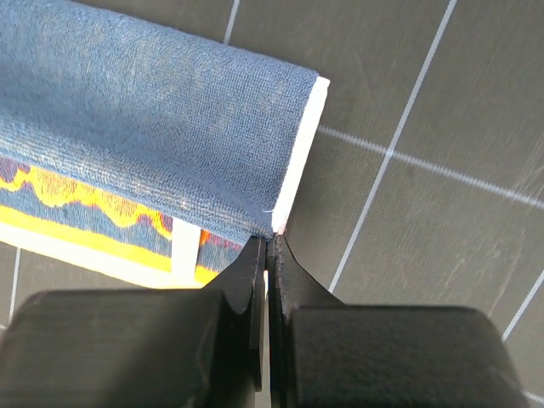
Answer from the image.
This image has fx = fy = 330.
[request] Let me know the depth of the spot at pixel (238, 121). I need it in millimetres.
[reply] 161mm
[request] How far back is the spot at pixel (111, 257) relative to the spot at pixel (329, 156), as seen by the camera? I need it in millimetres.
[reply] 29mm
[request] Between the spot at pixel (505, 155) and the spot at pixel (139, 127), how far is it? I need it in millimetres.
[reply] 190mm
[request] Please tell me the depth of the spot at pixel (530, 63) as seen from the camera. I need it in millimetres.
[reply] 161mm
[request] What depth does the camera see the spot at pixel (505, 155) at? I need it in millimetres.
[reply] 172mm
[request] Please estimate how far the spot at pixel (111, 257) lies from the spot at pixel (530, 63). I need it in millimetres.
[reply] 259mm
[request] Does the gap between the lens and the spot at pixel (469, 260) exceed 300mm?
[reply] no
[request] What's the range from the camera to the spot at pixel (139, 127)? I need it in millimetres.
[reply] 170mm
